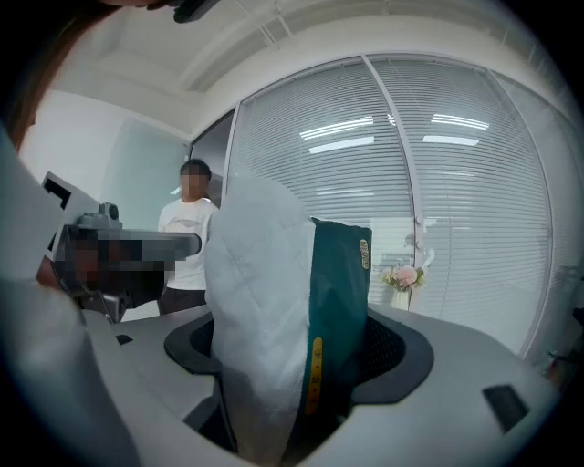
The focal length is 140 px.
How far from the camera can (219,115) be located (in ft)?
3.364

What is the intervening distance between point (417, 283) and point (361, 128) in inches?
27.04

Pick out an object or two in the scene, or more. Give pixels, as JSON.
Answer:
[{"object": "white-and-teal quilted packet", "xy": [274, 301]}]

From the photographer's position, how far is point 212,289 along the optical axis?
0.061 meters

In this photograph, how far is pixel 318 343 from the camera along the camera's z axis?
6.3cm

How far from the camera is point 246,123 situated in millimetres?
867

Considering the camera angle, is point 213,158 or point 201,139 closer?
point 213,158

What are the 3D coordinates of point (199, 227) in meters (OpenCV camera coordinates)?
(-0.595, -0.038, 0.775)

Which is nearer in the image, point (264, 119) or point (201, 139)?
point (264, 119)

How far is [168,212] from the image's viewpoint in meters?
0.735

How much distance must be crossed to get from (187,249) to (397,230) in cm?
62.1

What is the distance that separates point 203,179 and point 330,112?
87.7 cm

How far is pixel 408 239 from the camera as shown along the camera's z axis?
17.27 inches

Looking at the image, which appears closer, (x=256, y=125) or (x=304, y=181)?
(x=304, y=181)

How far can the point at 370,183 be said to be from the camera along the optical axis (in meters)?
0.510

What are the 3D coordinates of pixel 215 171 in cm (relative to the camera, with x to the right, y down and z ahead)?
(-69.1, -56.0, 107.5)

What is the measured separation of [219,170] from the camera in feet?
3.451

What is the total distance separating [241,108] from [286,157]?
0.791 meters
